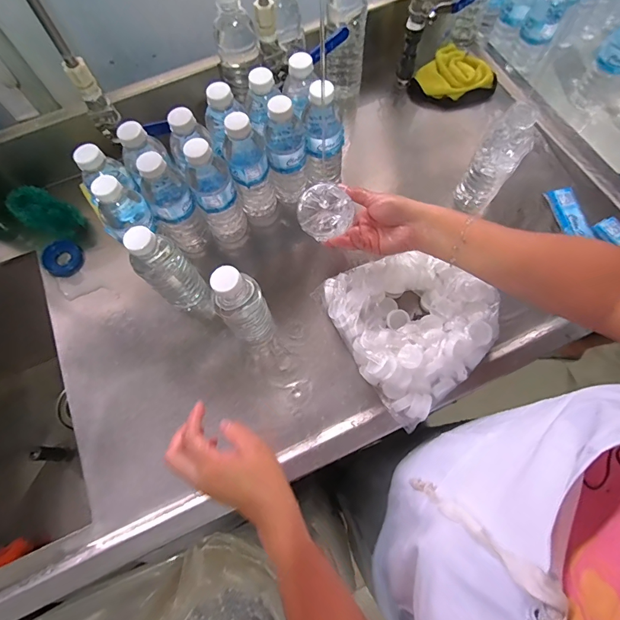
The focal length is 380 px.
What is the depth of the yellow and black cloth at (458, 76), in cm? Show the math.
Endpoints: (408, 84), (497, 84)
Real size: about 15.9 cm
Size in the image = 497 - 408 = 89 px
Depth = focal length * real size / size in the image = 380 * 15.9 / 89 = 67.9 cm
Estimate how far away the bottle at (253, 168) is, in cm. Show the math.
Endpoints: (234, 112), (262, 226)
Real size: about 16.8 cm
Size in the image = sqrt((262 - 234)^2 + (226 - 112)^2) = 117 px
Depth = focal length * real size / size in the image = 380 * 16.8 / 117 = 54.6 cm
